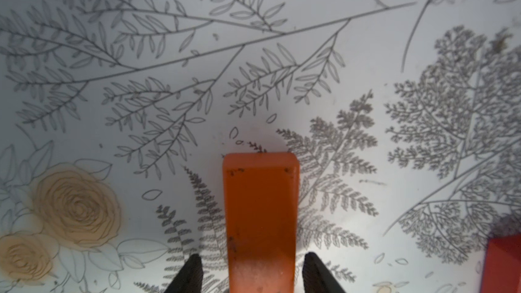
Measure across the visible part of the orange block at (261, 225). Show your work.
Actual span ~ 2.8 cm
Edges: (226, 227), (296, 225)
Apparent span = sqrt((296 - 226)**2 + (227 - 225)**2) = 70 px
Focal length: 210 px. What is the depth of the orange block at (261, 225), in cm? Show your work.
Depth = focal length * actual span / apparent span = 210 * 2.8 / 70 = 8.4 cm
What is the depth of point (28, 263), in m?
0.10
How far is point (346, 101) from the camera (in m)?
0.08
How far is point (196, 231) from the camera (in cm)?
9.9
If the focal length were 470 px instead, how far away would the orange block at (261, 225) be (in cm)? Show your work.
Depth = focal length * actual span / apparent span = 470 * 2.8 / 70 = 18.8 cm
